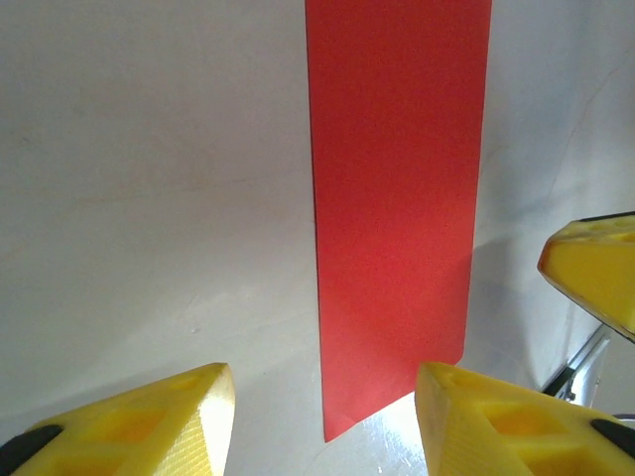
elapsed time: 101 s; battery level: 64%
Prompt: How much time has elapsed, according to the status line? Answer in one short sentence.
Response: The elapsed time is 101 s.

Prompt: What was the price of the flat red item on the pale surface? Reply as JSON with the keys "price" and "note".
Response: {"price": null, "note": "The price can't be told from the photo."}

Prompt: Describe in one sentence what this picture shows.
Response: A flat red strip lies on a pale surface, with two yellow gripper fingers at the bottom edge and another yellow object partly visible on the right.

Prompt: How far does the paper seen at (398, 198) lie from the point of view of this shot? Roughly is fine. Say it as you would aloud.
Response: sixteen centimetres

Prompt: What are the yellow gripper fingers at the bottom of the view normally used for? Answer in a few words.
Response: Grasping and holding objects

